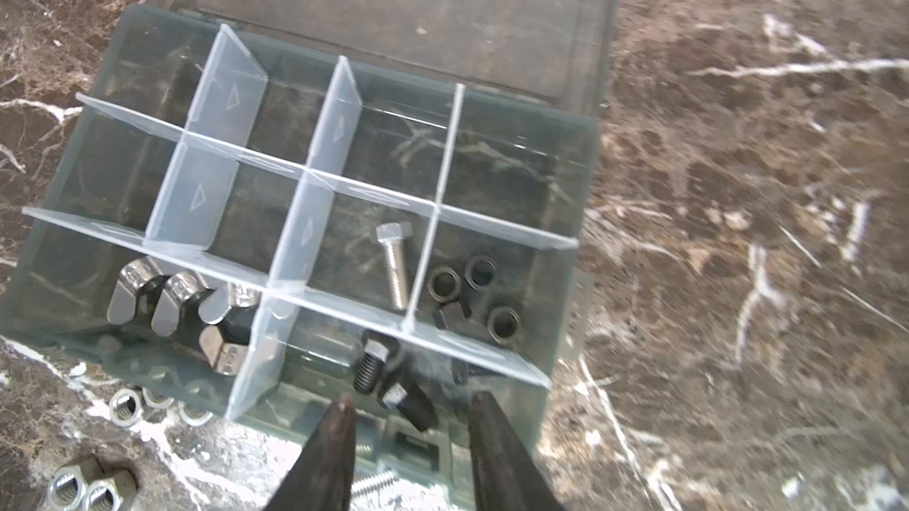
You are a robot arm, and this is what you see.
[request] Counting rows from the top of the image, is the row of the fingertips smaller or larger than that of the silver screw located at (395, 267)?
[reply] Larger
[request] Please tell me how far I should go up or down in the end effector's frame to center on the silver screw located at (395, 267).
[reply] Down 37 millimeters
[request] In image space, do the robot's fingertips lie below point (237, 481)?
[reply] No
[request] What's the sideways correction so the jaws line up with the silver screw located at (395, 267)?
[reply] Left 8 millimeters
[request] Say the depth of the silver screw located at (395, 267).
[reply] 216 millimeters
